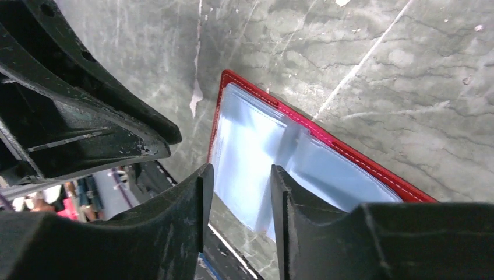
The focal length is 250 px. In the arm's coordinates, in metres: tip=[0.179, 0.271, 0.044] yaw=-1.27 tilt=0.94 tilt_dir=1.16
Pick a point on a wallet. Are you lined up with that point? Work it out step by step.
Wallet: at (264, 135)
Going straight down, the gripper lands at: (273, 158)
Error right in the image ≈ -0.008 m
Error up in the image ≈ 0.013 m
Image right, in the arm's axes = (cos(yaw), sin(yaw)) = (cos(-1.27), sin(-1.27)) = (0.296, -0.955)
Image up, in the arm's axes = (-sin(yaw), cos(yaw)) = (0.955, 0.296)
Move = error right × image right + error up × image up = -0.008 × (0.296, -0.955) + 0.013 × (0.955, 0.296) = (0.010, 0.011) m
Goal = tip + move = (0.179, 0.271) + (0.010, 0.011) = (0.189, 0.282) m
Length of the move = √(0.010² + 0.011²) = 0.015 m
Lined up (within 0.02 m)? 0.015 < 0.02, so yes
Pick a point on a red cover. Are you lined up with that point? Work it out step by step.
Red cover: at (409, 192)
Going straight down, the gripper lands at: (273, 158)
Error right in the image ≈ 0.078 m
Error up in the image ≈ 0.003 m
Image right, in the arm's axes = (cos(yaw), sin(yaw)) = (cos(-1.27), sin(-1.27)) = (0.296, -0.955)
Image up, in the arm's axes = (-sin(yaw), cos(yaw)) = (0.955, 0.296)
Move = error right × image right + error up × image up = 0.078 × (0.296, -0.955) + 0.003 × (0.955, 0.296) = (0.026, -0.074) m
Goal = tip + move = (0.179, 0.271) + (0.026, -0.074) = (0.205, 0.197) m
Length of the move = √(0.026² + (-0.074)²) = 0.078 m
Lined up (within 0.02 m)? 0.078 ≥ 0.02, so no
